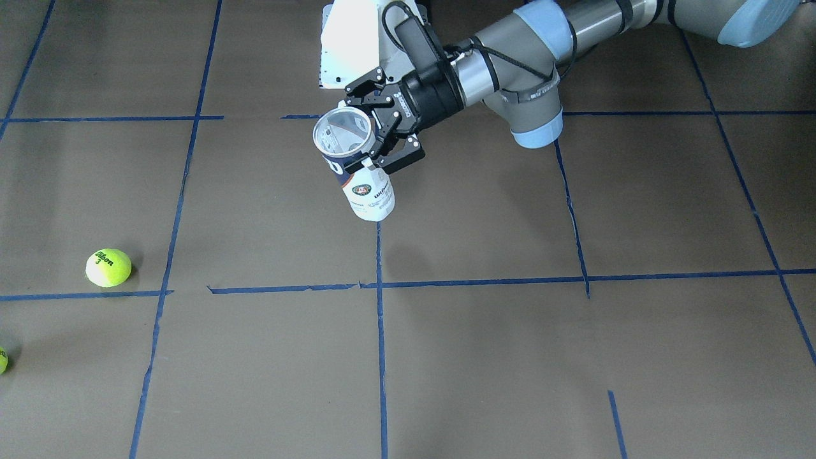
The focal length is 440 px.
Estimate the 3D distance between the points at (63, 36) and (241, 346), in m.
0.896
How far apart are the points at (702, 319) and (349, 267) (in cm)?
68.1
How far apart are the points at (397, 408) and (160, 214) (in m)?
0.594
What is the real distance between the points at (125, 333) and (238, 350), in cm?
20.2
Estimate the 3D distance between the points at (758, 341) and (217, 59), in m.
1.288
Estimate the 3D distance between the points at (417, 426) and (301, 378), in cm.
21.4
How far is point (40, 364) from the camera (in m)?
0.753
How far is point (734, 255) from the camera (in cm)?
89.1
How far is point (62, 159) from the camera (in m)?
0.917
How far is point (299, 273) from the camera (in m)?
0.840
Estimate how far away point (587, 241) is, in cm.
89.2
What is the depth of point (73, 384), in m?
0.746
